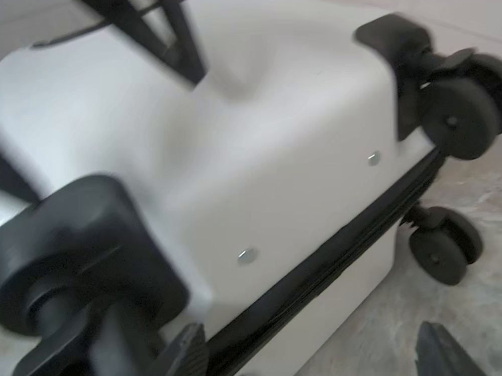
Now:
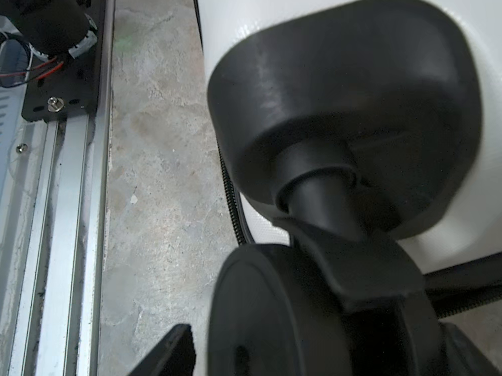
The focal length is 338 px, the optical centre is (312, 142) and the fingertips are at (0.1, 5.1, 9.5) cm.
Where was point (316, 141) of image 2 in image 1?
[49, 275]
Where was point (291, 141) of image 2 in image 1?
[30, 282]
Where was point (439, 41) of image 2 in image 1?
[106, 188]
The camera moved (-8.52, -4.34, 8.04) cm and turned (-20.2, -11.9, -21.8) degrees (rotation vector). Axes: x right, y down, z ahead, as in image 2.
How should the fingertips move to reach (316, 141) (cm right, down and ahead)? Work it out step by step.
Same point in image 1: (49, 275)
Lens distortion: small
Corrected for the turn = (49, 275) rotated by (20.2, 11.9, 21.8) degrees = (146, 66)
Parallax in x = 146 - 316 = -170 px
Pixels from centre = 146 - 312 = -166 px
Depth = (focal length · move right - pixels from centre · move ahead) / parallax = (338 · (-8.52) - (-166) · 8.04) / (-170) = (-2879.76 - (-1334.64)) / (-170) = -1545.12 / (-170) = 9.1 cm
Right of the camera = (x - centre x) · depth / focal length = (316 - 312) · 9.1 / 338 = 0.1 cm
Down from the camera = (y - centre y) · depth / focal length = (141 - 142) · 9.1 / 338 = 0.0 cm
Offset = (right, down, depth) - fingertips = (0.1, 0.0, 9.1) - (0.1, 5.1, 9.5) = (0.0, -5.1, -0.4) cm
Between the fingers? no
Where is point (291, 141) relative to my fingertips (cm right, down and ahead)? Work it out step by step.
Same point in image 1: (30, 282)
Lens distortion: small
Corrected for the turn = (30, 282) rotated by (20.2, 11.9, 21.8) degrees = (132, 66)
Parallax in x = 132 - 291 = -159 px
Pixels from centre = 132 - 312 = -180 px
Depth = (focal length · move right - pixels from centre · move ahead) / parallax = (338 · (-8.52) - (-180) · 8.04) / (-159) = (-2879.76 - (-1447.2)) / (-159) = -1432.56 / (-159) = 9.0 cm
Right of the camera = (x - centre x) · depth / focal length = (291 - 312) · 9.0 / 338 = -0.6 cm
Down from the camera = (y - centre y) · depth / focal length = (141 - 142) · 9.0 / 338 = 0.0 cm
Offset = (right, down, depth) - fingertips = (-0.6, 0.0, 9.0) - (0.1, 5.1, 9.5) = (-0.7, -5.1, -0.5) cm
Between the fingers? no
